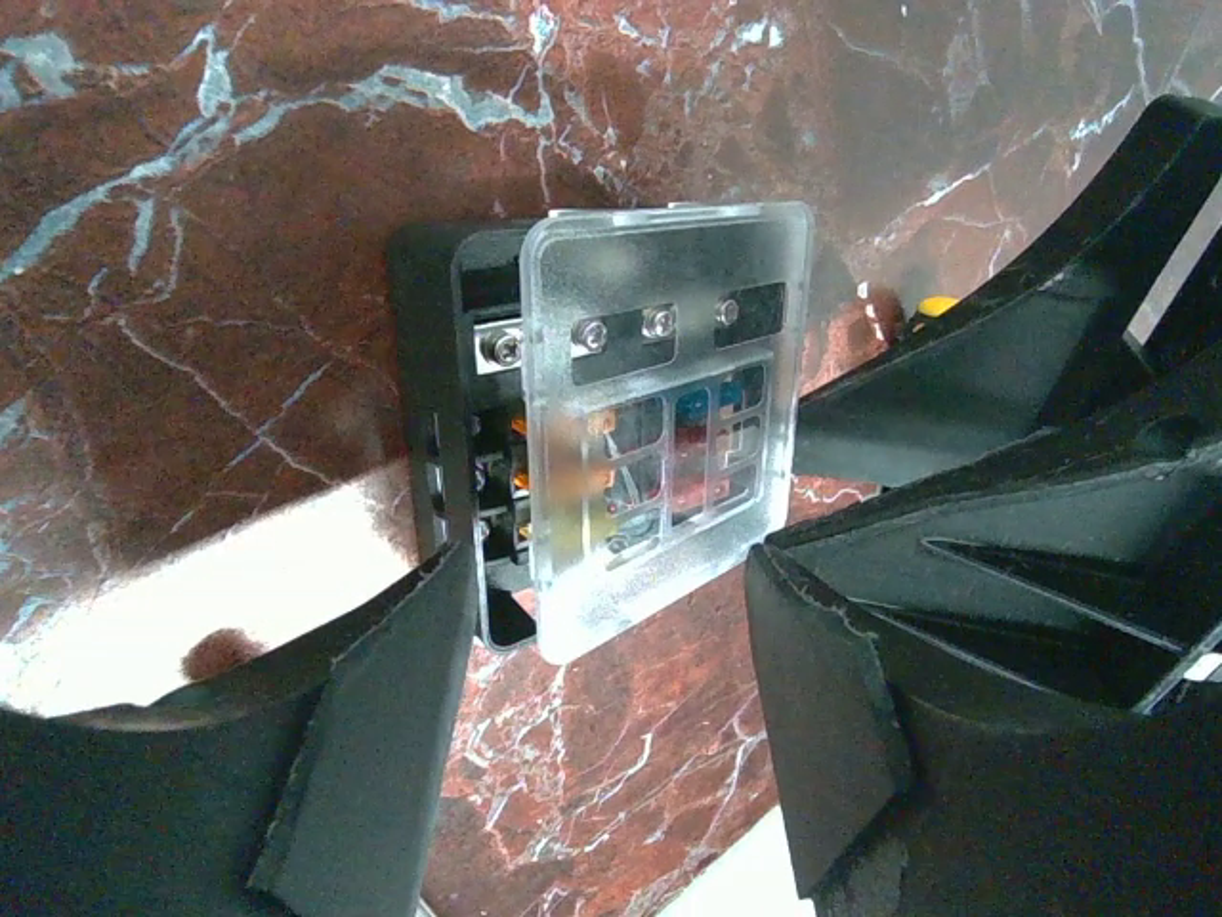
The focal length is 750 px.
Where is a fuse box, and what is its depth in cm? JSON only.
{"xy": [600, 358], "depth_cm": 14.2}
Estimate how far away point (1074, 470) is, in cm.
13.6
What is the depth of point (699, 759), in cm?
27.8
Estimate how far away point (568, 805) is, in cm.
24.0
